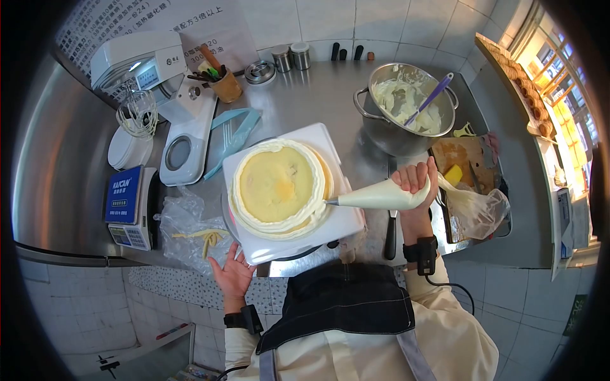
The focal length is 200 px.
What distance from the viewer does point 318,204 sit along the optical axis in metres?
0.341

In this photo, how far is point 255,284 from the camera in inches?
48.57

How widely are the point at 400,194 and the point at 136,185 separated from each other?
805mm

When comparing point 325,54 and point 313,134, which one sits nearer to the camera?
point 313,134

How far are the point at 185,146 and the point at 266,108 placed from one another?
48.4 centimetres

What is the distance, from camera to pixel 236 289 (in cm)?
39.6

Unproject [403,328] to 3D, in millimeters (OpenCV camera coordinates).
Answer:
(111, 160, 168)

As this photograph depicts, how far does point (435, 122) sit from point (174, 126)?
92.9 centimetres

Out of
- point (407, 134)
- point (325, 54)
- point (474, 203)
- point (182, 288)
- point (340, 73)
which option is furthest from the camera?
point (182, 288)

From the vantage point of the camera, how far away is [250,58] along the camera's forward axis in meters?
0.639

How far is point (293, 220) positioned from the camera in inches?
13.33

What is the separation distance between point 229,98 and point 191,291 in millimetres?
1475

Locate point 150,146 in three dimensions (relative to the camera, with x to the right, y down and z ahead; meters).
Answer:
(-0.706, -0.205, 0.639)

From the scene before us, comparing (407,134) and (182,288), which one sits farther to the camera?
(182,288)

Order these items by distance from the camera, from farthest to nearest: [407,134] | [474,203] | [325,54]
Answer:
1. [325,54]
2. [407,134]
3. [474,203]

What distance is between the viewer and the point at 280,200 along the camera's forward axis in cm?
35.3

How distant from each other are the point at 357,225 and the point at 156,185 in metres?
0.752

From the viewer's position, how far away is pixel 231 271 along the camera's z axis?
16.17 inches

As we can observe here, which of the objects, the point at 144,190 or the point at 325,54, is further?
the point at 325,54

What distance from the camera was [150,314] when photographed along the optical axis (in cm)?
118.5

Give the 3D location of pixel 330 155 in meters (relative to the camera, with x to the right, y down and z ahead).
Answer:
(0.049, -0.083, 0.432)

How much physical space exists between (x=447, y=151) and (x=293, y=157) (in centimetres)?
53.4

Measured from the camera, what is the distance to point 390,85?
48.4 centimetres
